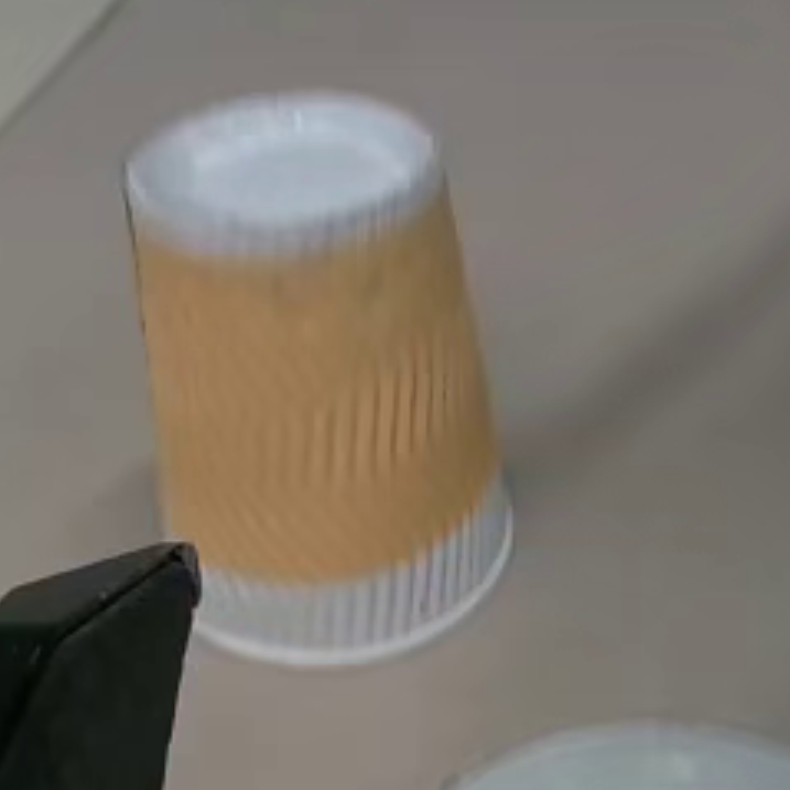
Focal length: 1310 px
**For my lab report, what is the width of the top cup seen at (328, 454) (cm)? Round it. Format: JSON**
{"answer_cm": 6}

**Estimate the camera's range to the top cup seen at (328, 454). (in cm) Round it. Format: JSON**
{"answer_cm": 22}

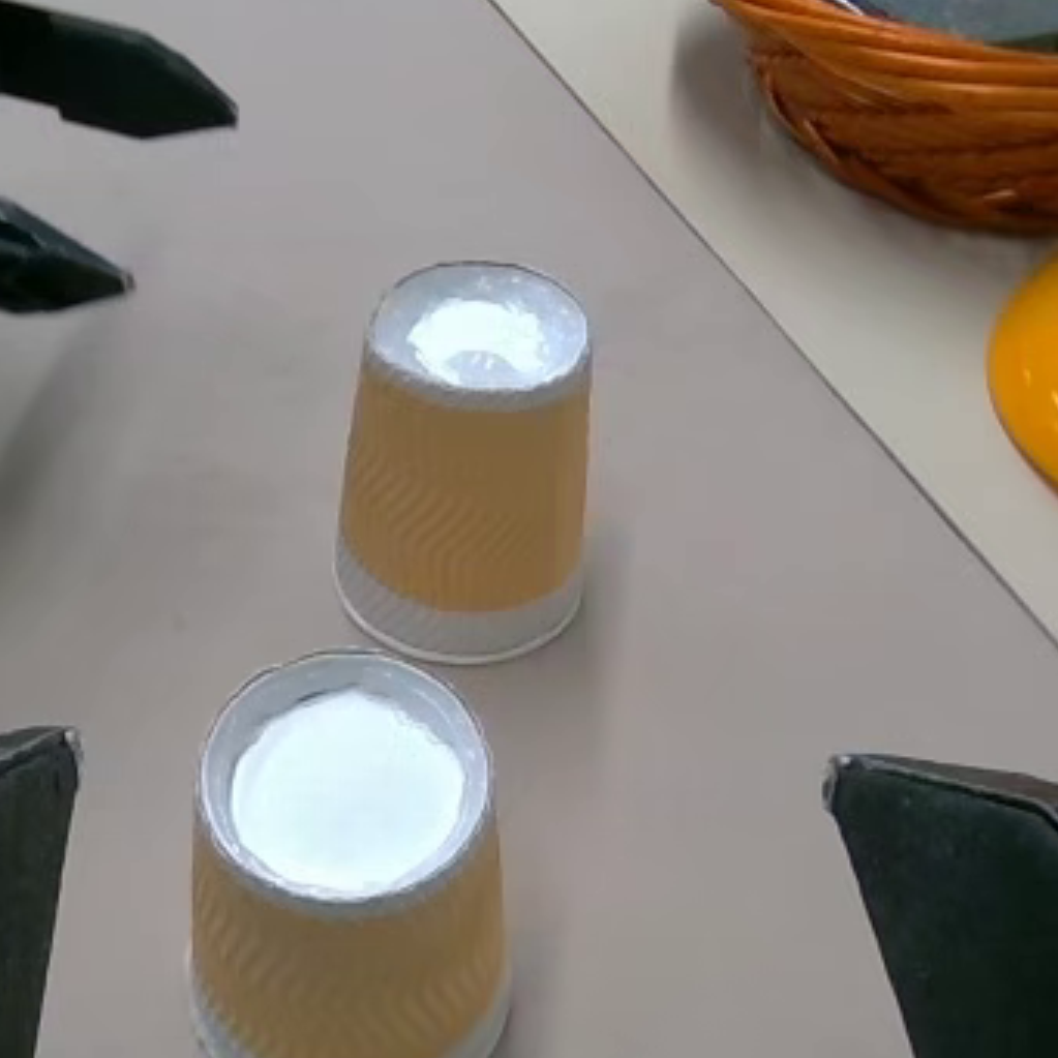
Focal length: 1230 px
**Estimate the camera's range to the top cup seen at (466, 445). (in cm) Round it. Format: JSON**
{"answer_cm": 28}

